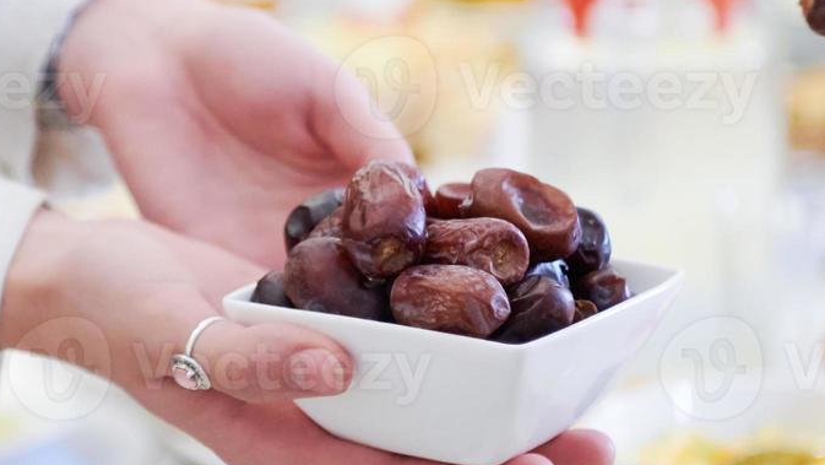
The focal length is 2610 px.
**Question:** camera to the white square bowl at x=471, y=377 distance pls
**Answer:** about 83.8 centimeters

